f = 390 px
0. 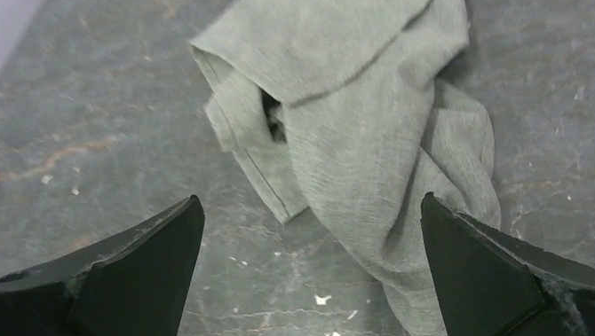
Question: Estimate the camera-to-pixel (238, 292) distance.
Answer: 28 centimetres

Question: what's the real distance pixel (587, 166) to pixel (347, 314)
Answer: 17 centimetres

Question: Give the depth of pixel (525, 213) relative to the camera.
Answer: 23 centimetres

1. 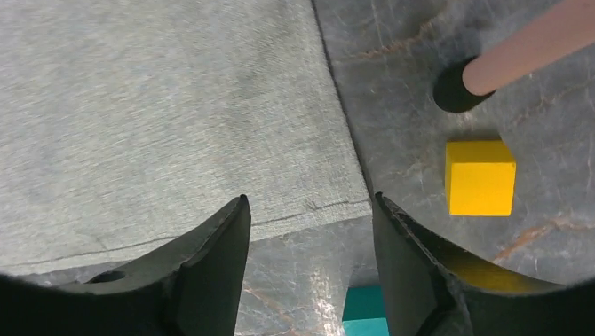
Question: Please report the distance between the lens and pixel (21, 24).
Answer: 20 centimetres

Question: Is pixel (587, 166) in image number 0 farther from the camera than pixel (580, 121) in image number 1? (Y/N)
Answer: Y

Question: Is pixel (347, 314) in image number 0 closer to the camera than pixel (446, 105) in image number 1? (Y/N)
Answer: N

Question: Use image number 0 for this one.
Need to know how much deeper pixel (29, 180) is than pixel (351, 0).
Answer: 9 centimetres

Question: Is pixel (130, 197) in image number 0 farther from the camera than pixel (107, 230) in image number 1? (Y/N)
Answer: Y

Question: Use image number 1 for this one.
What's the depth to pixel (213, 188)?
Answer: 22 centimetres

